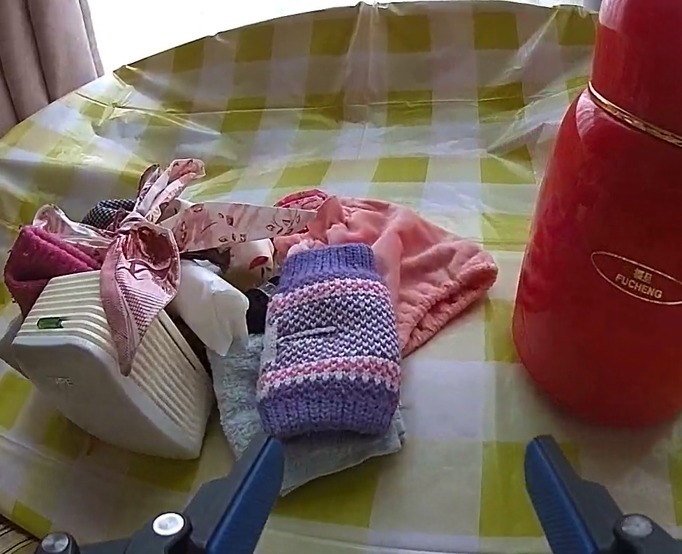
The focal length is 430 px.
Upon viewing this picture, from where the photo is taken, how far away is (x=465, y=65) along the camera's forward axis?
1.592ft

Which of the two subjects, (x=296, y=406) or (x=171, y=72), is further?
(x=171, y=72)

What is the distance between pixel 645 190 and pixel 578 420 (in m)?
0.146

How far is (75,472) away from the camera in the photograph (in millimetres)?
252

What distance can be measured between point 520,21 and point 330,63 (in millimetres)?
254

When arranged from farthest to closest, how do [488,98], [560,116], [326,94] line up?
[326,94] → [488,98] → [560,116]

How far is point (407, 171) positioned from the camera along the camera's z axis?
0.450 metres

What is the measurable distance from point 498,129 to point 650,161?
36.5 cm

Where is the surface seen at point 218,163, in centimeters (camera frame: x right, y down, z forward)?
(-16.3, -15.0, 53.7)

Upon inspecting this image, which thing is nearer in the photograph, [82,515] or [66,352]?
[66,352]

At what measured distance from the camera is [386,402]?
0.205 metres

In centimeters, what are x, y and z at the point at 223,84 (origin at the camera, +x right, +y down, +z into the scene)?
(-17.7, -27.9, 56.6)

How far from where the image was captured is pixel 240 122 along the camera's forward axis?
0.556 metres

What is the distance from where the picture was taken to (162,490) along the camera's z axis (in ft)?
0.761

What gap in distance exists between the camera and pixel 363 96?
0.524m

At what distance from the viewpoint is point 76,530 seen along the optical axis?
21.7 centimetres

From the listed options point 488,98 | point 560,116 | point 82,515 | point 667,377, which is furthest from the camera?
point 488,98

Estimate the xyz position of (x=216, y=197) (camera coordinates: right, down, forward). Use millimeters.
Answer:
(-149, -95, 492)

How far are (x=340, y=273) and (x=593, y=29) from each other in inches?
18.78

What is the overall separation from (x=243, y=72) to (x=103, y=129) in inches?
8.49

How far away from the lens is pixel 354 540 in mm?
192

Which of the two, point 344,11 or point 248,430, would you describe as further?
point 344,11

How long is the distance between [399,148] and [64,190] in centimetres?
42.1
